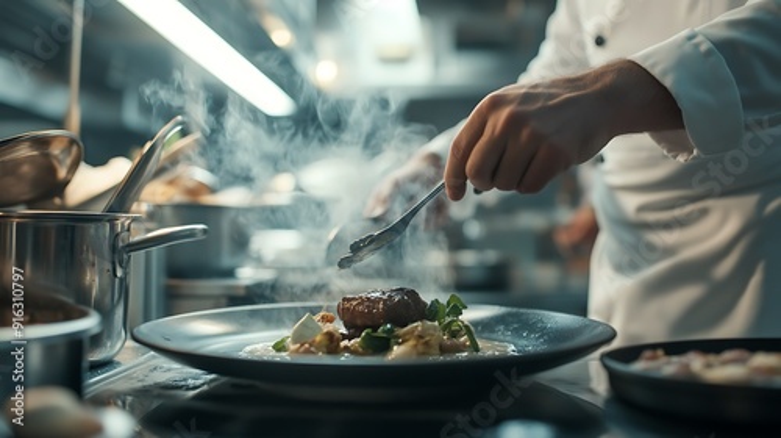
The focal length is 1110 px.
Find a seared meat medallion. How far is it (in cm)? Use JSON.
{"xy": [381, 308], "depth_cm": 69.3}
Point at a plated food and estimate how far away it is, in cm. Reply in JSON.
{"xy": [383, 329], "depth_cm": 66.5}
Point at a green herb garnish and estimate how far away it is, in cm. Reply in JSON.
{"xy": [452, 319], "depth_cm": 68.7}
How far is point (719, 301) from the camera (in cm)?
83.6
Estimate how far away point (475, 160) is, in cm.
63.5
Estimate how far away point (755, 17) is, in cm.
65.3
